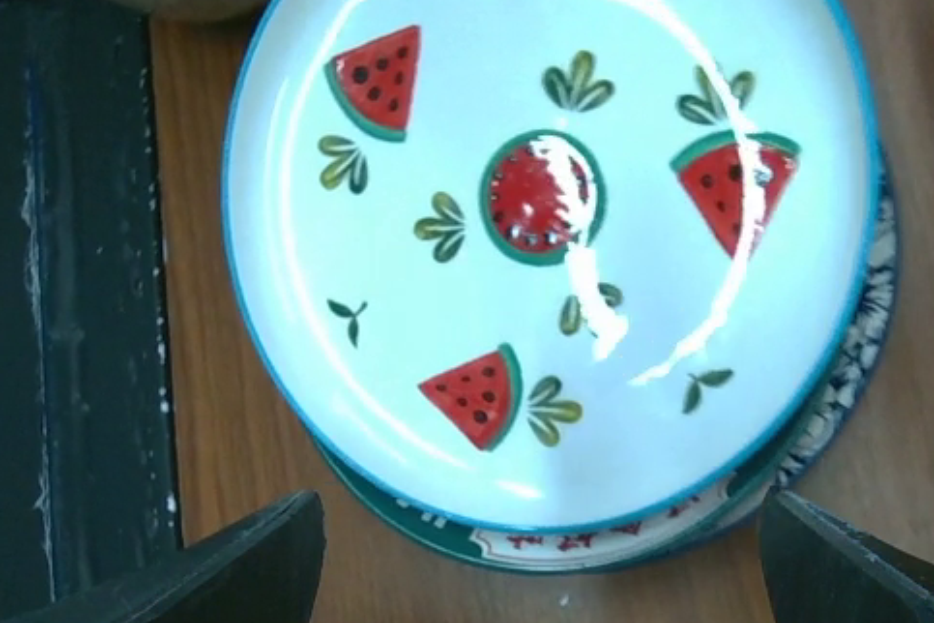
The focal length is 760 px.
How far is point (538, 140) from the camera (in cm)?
22.6
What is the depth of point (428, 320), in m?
0.233
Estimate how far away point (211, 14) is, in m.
0.297
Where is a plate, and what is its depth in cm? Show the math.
Pixel: (550, 209)
Edge pixels: (227, 236), (869, 236)
Span in the image = 869 - 227 = 642 px
Real span ~ 19.2 cm
Depth = focal length * real span / span in the image = 760 * 19.2 / 642 = 22.7 cm
